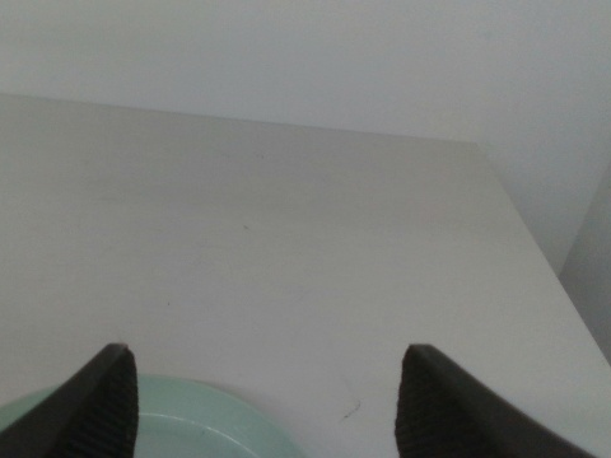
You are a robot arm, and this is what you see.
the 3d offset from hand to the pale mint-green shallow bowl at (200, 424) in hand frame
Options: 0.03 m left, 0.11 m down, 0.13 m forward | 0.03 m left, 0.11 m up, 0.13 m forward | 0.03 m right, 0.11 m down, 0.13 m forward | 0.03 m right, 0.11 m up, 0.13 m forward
0.03 m left, 0.11 m down, 0.13 m forward

